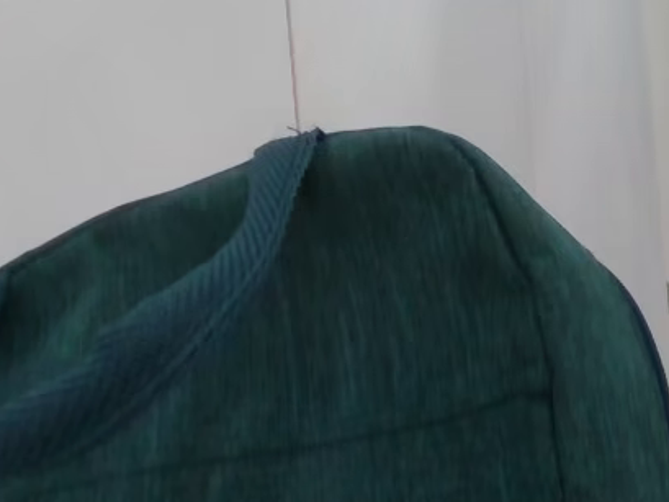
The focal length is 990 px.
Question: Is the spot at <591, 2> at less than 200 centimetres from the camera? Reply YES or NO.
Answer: YES.

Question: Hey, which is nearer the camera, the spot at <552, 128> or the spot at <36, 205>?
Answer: The spot at <36, 205>.

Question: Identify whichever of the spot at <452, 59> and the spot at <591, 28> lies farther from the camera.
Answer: The spot at <591, 28>.

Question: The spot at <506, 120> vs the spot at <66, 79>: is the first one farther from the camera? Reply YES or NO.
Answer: YES.

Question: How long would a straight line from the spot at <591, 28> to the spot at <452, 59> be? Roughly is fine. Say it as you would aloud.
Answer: Thirty-two centimetres.

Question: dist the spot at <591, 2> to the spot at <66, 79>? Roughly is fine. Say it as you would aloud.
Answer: Seventy-four centimetres.

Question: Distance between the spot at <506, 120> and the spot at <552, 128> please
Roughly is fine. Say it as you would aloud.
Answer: Ten centimetres.

